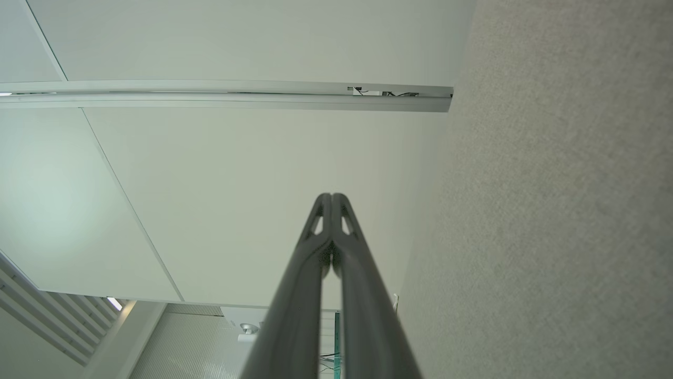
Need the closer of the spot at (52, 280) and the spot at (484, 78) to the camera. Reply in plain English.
Between the spot at (52, 280) and the spot at (484, 78), the one that comes first in depth is the spot at (484, 78).
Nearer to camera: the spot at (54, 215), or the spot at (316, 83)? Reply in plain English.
Between the spot at (54, 215) and the spot at (316, 83), the lens is nearest to the spot at (316, 83).
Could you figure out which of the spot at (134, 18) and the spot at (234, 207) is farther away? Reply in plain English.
From the camera's viewpoint, the farther of the spot at (134, 18) and the spot at (234, 207) is the spot at (234, 207).
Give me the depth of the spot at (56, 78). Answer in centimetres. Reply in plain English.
From the lens, the spot at (56, 78) is about 64 cm away.
